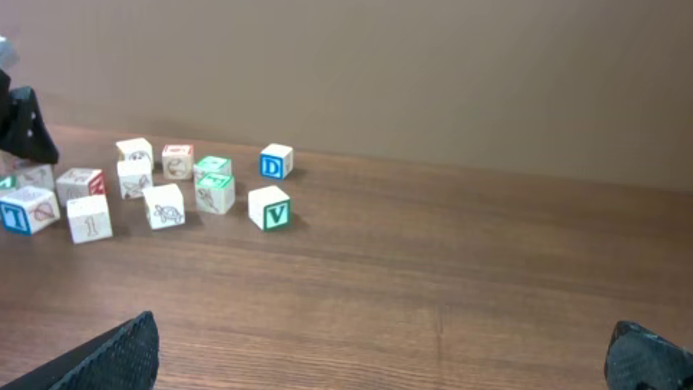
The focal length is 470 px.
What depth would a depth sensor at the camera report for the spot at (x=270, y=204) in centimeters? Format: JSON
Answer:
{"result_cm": 45.0}
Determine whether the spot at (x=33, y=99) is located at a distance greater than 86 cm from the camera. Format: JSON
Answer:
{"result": false}
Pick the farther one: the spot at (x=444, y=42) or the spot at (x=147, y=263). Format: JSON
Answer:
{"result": "spot at (x=444, y=42)"}
